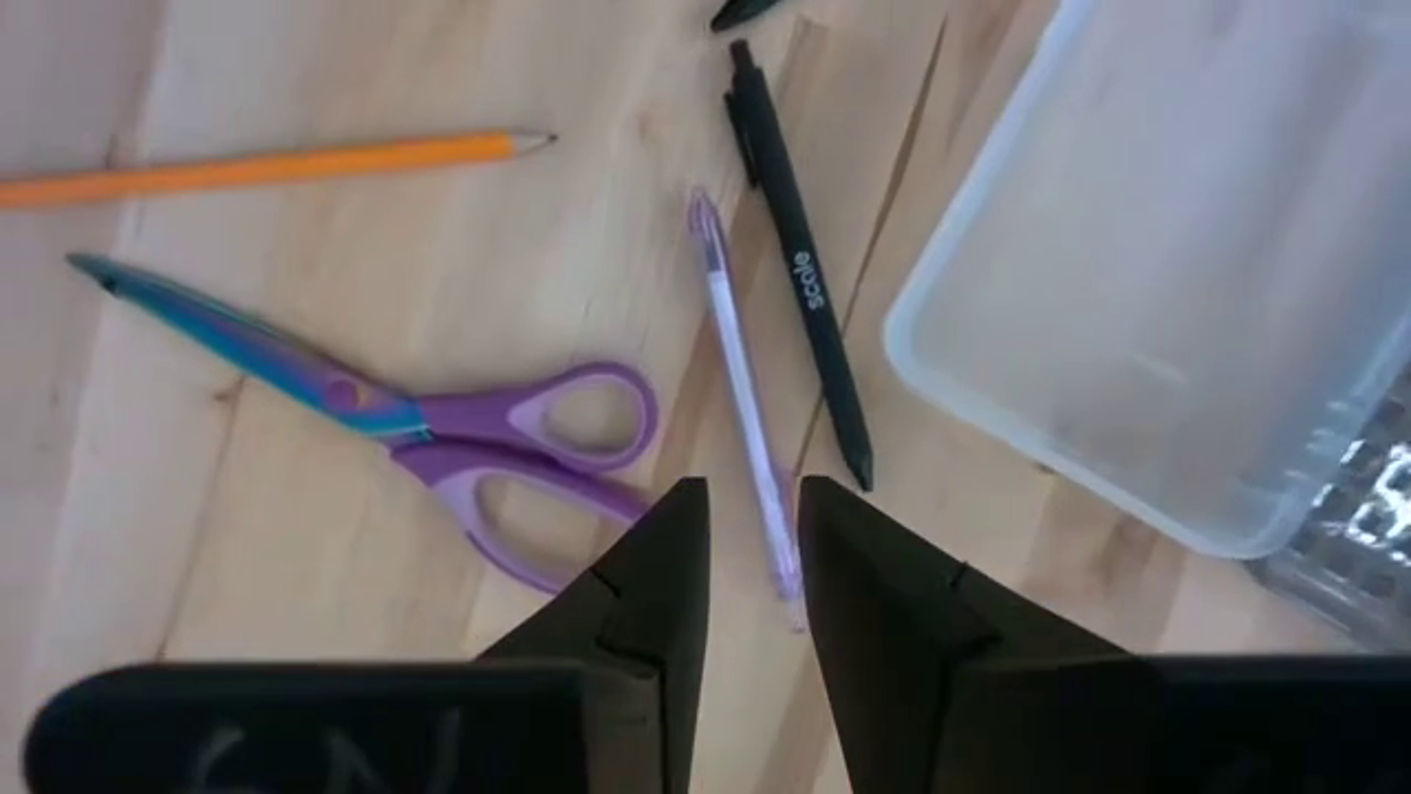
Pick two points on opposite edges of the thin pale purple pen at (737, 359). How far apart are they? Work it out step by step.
Actual span ~ 14.8 cm
Endpoints: (696, 188), (802, 630)
Span in pixels = sqrt((802 - 696)**2 + (630 - 188)**2) = 455 px
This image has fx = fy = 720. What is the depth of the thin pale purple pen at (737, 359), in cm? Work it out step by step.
Distance = focal length * actual span / span in pixels = 720 * 14.8 / 455 = 23.4 cm
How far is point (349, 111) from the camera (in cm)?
21.4
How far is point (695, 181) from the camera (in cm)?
22.3
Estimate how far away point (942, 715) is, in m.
0.06
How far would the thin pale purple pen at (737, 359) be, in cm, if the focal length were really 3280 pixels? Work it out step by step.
Distance = focal length * actual span / span in pixels = 3280 * 14.8 / 455 = 106.7 cm
